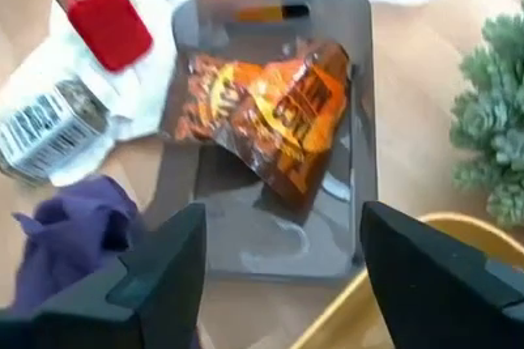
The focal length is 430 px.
the on-screen vertical direction for getting the jar at pixel (46, 132) to the white cloth at pixel (143, 73) is up
Moving the white cloth at pixel (143, 73) over to the jar at pixel (46, 132) requires a horizontal shift in the frame to the left.
